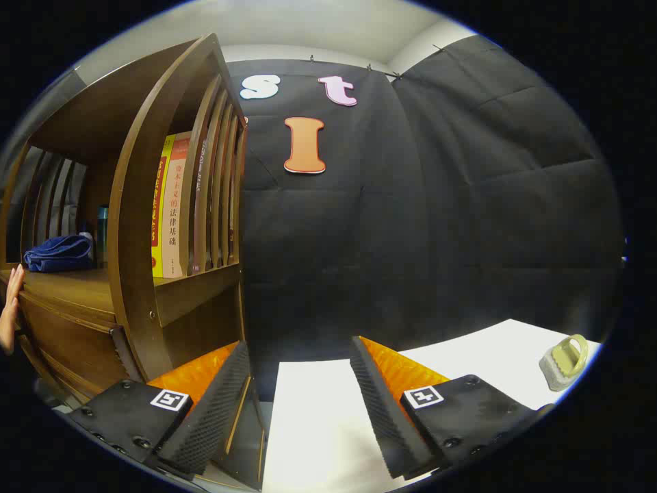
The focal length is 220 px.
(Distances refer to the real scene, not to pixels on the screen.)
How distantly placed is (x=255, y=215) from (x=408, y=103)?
3.375 ft

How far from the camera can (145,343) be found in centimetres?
11.5

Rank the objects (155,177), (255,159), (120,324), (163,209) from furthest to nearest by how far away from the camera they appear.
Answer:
(255,159), (163,209), (155,177), (120,324)

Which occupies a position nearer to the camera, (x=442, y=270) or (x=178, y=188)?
(x=178, y=188)

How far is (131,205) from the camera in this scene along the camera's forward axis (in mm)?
120

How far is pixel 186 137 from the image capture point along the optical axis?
1.025ft

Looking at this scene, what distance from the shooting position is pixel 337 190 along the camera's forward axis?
0.757 metres

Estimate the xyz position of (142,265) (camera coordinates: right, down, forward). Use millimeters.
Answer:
(-145, 16, 131)

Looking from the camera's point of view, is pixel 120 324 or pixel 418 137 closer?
pixel 120 324

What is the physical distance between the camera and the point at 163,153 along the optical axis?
0.304 metres

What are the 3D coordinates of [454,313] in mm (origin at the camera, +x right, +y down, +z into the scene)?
(563, 323, 837)

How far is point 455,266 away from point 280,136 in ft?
2.963

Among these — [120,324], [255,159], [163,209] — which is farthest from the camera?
[255,159]

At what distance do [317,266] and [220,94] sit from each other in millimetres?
616

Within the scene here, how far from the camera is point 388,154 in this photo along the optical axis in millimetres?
823

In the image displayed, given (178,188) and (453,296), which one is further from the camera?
(453,296)

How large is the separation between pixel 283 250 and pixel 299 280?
4.84 inches

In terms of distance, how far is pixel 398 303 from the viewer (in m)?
0.787

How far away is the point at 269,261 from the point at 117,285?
23.41 inches

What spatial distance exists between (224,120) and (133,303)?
398mm

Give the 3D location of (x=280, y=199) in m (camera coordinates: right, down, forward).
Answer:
(-0.155, -0.177, 0.708)

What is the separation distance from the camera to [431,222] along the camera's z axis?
2.746 feet

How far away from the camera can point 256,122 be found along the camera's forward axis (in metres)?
0.698
